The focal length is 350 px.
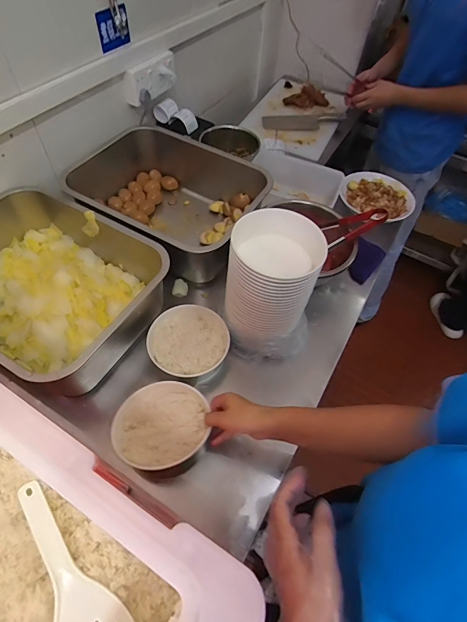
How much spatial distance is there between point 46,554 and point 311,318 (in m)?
0.629

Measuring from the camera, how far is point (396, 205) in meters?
0.979

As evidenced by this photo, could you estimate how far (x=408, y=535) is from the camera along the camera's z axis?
0.281 meters

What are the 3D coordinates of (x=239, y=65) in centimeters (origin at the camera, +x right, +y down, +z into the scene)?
(2.7, -110.4, 156.8)

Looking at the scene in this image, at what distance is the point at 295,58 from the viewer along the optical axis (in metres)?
1.535

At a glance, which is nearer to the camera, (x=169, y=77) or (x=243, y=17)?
(x=169, y=77)

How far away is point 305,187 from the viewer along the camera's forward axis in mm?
1071

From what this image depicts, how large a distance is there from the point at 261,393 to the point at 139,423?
0.981ft

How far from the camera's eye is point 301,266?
65.0 centimetres

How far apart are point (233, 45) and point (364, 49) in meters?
0.567

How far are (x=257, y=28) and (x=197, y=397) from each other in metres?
1.491

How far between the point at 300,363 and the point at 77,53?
0.852 m

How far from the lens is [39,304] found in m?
0.717

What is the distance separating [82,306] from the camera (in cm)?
73.7

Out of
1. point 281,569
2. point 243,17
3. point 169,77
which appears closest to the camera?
point 281,569

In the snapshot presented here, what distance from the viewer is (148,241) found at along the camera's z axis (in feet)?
2.305

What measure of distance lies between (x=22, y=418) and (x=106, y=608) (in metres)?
0.304

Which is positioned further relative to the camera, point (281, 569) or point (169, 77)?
point (169, 77)

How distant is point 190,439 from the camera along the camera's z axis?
576 mm

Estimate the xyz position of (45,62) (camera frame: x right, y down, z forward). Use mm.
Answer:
(-394, -520, 730)

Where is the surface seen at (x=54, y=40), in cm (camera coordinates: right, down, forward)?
(-37.1, -56.2, 72.4)

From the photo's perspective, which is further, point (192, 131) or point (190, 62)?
point (190, 62)

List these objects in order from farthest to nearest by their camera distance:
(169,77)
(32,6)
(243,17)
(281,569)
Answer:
1. (243,17)
2. (169,77)
3. (32,6)
4. (281,569)
